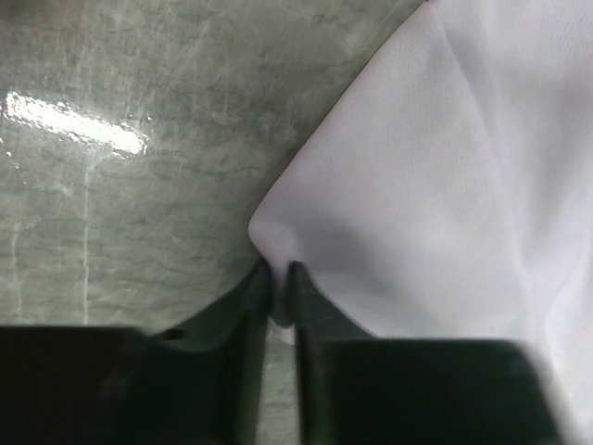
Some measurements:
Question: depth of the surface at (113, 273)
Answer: 139 millimetres

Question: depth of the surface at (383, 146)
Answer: 135 millimetres

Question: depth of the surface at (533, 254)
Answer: 167 millimetres

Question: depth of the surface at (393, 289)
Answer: 162 millimetres

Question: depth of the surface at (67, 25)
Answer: 100 millimetres

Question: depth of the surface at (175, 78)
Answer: 112 millimetres

